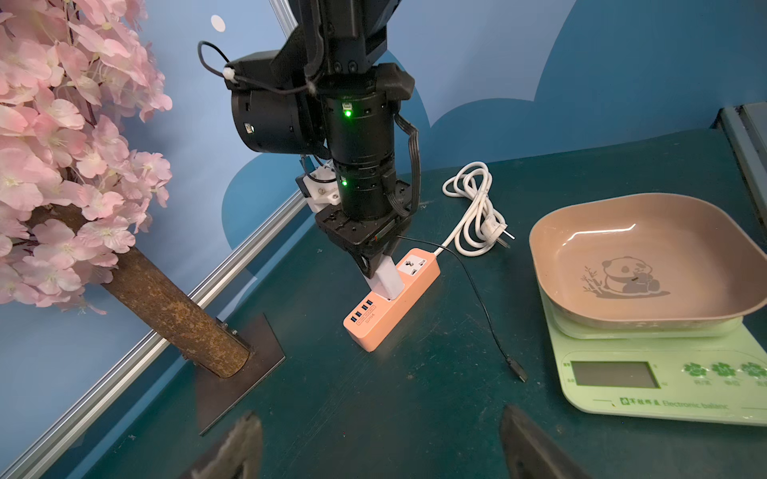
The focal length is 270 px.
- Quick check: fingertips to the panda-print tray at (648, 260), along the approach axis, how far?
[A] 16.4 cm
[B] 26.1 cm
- A
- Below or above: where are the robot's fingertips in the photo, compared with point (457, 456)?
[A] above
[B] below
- A
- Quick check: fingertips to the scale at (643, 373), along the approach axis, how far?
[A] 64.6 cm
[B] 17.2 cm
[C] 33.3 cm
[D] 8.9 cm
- D
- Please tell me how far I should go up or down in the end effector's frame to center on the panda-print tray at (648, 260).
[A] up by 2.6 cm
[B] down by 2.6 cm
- B
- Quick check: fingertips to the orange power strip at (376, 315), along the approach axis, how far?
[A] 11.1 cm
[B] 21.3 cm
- B
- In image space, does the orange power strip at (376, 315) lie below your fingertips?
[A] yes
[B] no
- B
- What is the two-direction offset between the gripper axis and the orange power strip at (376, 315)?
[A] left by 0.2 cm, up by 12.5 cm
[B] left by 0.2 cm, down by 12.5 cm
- B
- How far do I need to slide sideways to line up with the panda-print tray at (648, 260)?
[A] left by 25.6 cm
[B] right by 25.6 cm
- B
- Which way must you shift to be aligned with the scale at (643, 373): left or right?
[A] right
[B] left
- A
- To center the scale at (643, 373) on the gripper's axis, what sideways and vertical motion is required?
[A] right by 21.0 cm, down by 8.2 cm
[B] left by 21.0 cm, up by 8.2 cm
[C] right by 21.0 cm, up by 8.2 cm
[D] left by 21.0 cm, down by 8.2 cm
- A
